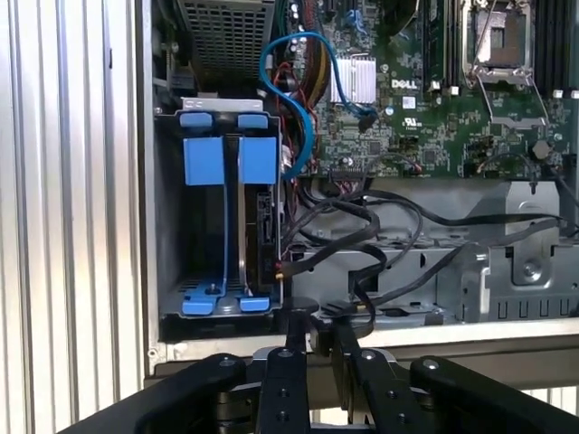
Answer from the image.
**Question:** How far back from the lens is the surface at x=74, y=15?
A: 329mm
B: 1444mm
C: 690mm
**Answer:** A: 329mm

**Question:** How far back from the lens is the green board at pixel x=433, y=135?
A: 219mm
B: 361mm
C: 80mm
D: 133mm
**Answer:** B: 361mm

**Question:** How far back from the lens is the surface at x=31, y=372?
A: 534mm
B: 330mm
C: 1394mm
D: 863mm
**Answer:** B: 330mm

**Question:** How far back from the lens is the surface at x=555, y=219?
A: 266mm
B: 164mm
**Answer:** A: 266mm

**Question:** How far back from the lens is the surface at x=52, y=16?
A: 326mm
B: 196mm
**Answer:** A: 326mm

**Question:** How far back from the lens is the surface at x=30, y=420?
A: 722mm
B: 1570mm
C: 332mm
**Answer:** C: 332mm

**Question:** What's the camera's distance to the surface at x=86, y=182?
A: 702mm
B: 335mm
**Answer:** B: 335mm

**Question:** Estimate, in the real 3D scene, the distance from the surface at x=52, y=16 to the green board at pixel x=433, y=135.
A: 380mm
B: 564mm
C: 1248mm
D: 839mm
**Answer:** A: 380mm

